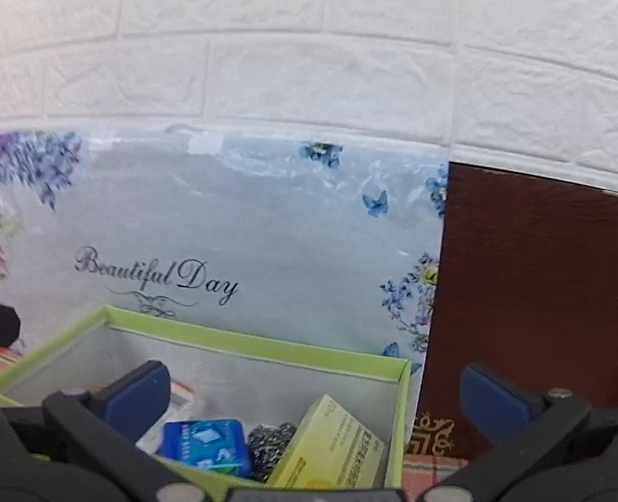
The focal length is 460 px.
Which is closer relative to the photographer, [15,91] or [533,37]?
[533,37]

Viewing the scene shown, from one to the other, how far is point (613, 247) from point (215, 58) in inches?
14.02

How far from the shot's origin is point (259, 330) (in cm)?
37.3

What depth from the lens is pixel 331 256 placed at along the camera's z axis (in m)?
0.345

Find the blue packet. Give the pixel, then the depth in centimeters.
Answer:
[205, 443], 28.2 centimeters

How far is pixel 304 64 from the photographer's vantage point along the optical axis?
34.1cm

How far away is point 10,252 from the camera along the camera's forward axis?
1.395 ft

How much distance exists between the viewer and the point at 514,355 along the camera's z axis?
12.95 inches

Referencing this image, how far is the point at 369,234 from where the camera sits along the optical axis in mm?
335

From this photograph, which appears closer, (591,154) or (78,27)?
(591,154)

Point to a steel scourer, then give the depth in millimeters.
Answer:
(268, 443), 312 millimeters

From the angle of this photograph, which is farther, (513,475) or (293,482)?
(293,482)

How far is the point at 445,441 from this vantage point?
0.360 meters

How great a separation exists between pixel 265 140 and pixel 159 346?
0.203 metres

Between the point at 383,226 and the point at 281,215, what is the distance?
0.077m

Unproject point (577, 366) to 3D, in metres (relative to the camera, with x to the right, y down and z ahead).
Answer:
(0.219, 0.094, 0.318)

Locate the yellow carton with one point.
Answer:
(331,446)

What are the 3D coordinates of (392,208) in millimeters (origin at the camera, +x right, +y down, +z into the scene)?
(60, -31, 327)

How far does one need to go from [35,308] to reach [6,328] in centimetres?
32.8

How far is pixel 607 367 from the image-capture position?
311 millimetres
